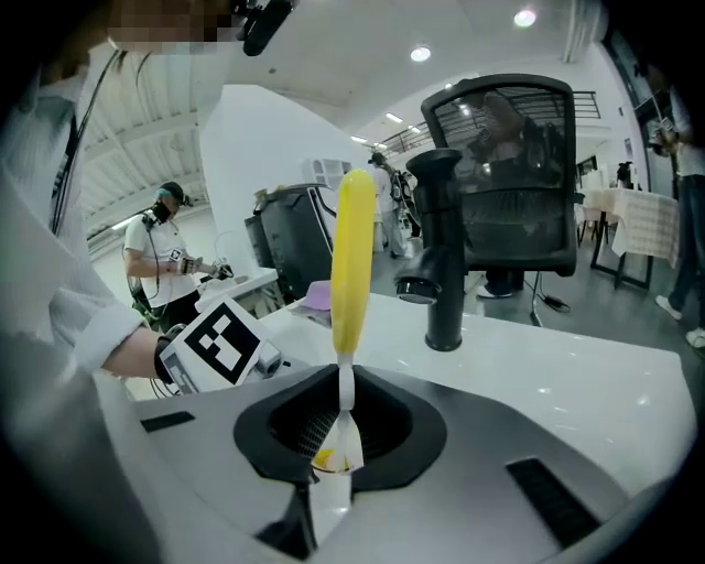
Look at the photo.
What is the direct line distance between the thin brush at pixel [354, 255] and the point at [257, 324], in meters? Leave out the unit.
0.126
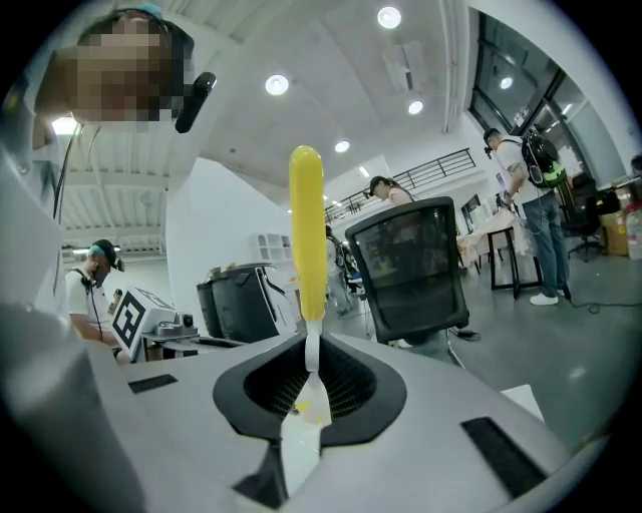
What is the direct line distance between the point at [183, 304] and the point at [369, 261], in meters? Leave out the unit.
1.761
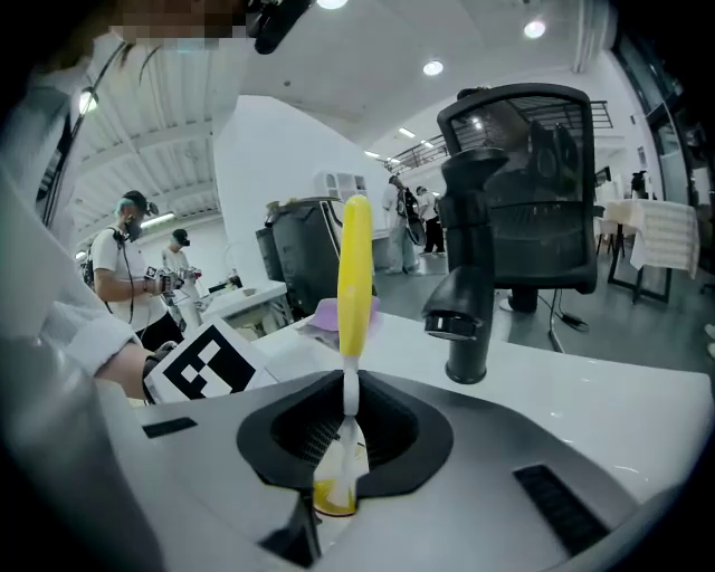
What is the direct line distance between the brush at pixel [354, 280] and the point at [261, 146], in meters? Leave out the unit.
3.016
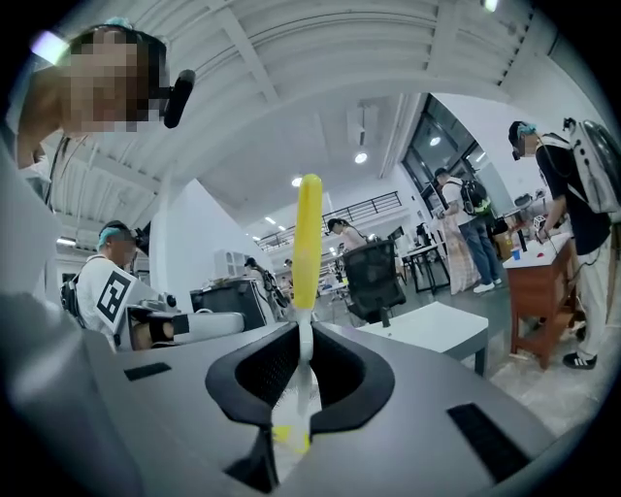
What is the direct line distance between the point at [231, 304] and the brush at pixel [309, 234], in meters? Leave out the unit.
1.510
